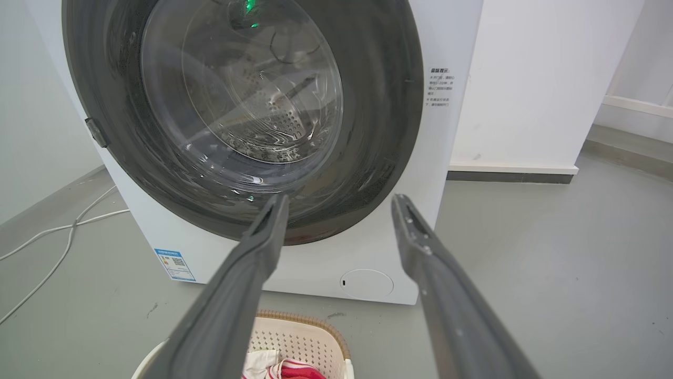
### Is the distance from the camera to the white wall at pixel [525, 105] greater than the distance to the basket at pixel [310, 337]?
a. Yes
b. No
a

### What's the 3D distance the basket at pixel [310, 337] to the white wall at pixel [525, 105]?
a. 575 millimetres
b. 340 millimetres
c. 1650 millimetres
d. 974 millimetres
d

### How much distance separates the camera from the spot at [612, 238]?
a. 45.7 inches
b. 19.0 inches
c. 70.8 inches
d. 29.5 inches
d

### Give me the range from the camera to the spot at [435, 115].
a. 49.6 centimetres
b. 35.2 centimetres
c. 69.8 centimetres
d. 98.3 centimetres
b

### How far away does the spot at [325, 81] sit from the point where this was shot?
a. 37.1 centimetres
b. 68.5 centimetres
a

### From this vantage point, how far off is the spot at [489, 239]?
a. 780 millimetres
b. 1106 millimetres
a

